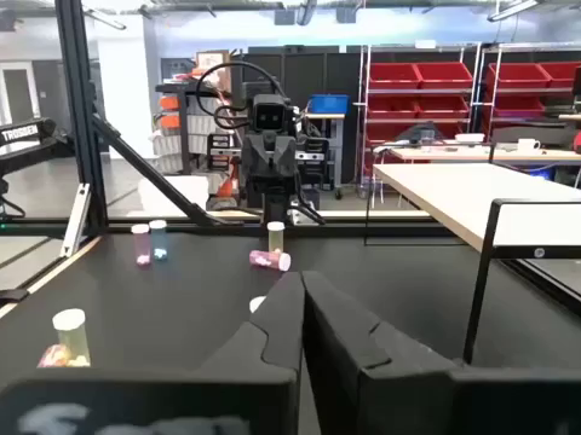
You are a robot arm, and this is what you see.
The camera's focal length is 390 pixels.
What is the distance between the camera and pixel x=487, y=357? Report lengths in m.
~0.408 m
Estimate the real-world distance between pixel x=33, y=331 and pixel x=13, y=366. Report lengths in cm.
~6.7 cm
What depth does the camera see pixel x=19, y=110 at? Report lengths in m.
~4.466 m
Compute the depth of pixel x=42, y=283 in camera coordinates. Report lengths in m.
~0.545 m
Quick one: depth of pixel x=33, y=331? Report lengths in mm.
~426 mm
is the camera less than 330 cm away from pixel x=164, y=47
No
